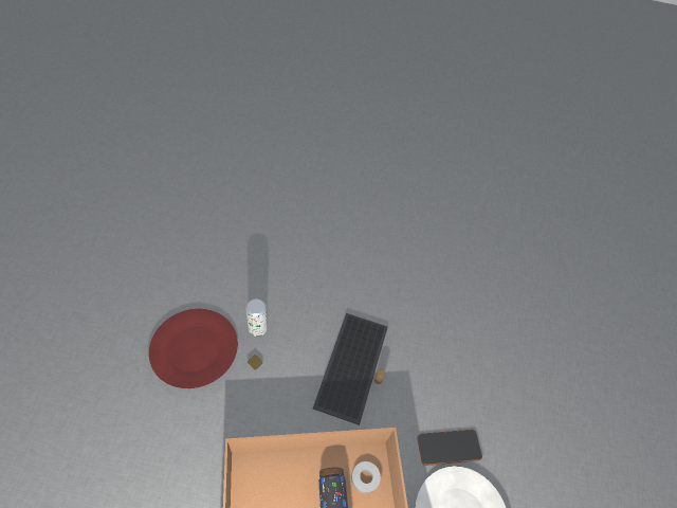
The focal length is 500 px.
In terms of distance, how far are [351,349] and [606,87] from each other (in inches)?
72.36

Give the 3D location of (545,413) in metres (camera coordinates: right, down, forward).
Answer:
(0.571, 0.440, 1.369)

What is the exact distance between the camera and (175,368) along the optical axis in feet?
4.388

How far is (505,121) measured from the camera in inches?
82.39

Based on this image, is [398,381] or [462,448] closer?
[462,448]

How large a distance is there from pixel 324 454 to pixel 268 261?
608 mm

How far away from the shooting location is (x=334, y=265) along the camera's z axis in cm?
158.8

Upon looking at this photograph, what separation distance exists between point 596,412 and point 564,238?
2.025 feet

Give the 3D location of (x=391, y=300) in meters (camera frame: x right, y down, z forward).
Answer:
(0.165, 0.142, 1.533)

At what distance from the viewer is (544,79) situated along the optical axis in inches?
90.36

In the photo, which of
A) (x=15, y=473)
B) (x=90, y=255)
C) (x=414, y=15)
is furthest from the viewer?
(x=414, y=15)

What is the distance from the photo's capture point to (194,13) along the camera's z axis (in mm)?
2343

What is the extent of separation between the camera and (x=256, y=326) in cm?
136.3

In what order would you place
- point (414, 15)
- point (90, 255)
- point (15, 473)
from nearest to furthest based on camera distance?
point (15, 473)
point (90, 255)
point (414, 15)

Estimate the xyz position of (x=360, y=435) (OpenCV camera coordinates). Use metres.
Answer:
(0.053, 0.439, 1.200)

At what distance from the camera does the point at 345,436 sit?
1196 mm

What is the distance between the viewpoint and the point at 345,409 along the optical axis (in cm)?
130.7

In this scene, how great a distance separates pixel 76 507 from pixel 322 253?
0.929m

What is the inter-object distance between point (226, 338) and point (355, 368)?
14.68 inches

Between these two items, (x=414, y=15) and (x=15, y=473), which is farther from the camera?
(x=414, y=15)

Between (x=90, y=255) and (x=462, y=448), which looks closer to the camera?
(x=462, y=448)

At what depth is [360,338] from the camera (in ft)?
4.690

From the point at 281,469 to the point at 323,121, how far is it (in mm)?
1311
